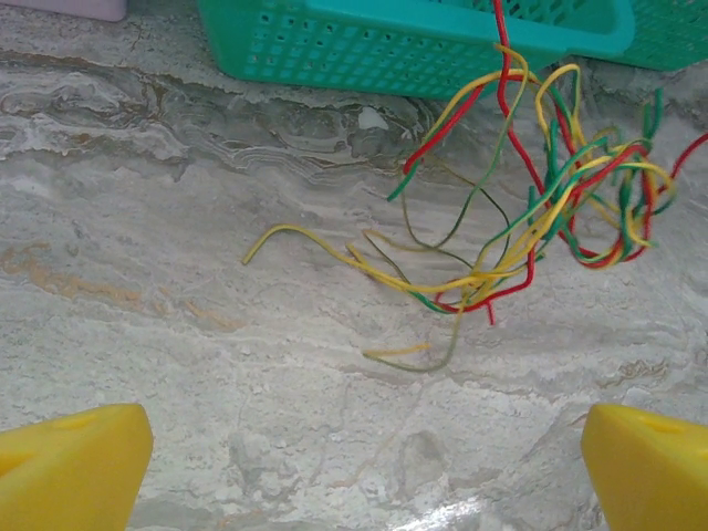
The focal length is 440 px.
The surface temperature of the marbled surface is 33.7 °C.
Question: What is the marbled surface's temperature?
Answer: 33.7 °C

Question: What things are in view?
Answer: Tangled strings, teal baskets, a pale purple object's edge, yellow gripper fingers, marbled surface

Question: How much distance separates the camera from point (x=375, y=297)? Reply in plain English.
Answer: Relative to the camera, point (x=375, y=297) sits at a depth of 26.4 cm.

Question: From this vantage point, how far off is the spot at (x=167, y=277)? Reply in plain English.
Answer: From the viewpoint of this photo, the spot at (x=167, y=277) is 22.6 cm away.

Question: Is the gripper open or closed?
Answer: The gripper is open.

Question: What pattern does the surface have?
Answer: It has a grey, marble-like pattern with wavy veins.

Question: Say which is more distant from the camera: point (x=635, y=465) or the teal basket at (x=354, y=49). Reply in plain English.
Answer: Of point (x=635, y=465) and the teal basket at (x=354, y=49), the more distant from the viewpoint is the teal basket at (x=354, y=49).

